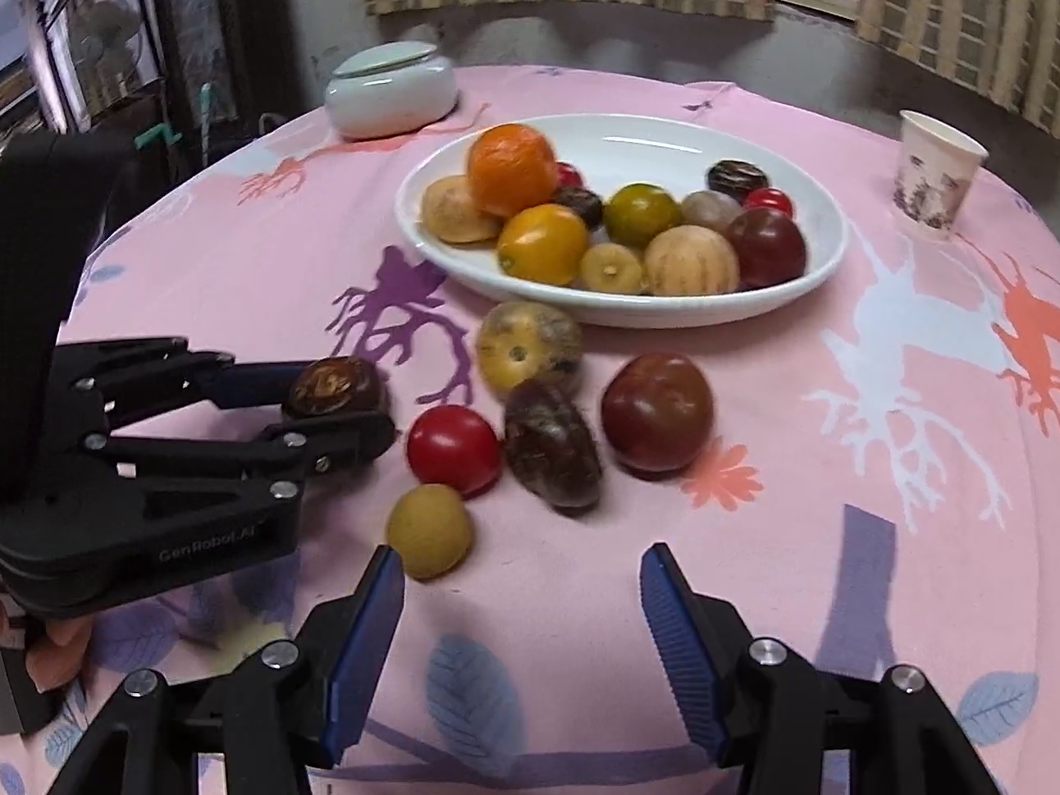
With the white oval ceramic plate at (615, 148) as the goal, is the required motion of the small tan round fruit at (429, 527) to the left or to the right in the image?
right
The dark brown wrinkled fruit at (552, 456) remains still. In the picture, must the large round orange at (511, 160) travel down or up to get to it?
down
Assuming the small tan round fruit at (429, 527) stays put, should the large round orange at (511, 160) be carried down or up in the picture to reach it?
down
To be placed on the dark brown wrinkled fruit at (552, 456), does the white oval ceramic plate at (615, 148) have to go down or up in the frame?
down
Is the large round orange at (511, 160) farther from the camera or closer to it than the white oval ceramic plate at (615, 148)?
closer
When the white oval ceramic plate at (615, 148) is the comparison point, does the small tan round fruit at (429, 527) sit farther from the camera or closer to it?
closer
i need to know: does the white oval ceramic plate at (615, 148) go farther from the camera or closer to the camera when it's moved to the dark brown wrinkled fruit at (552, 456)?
closer
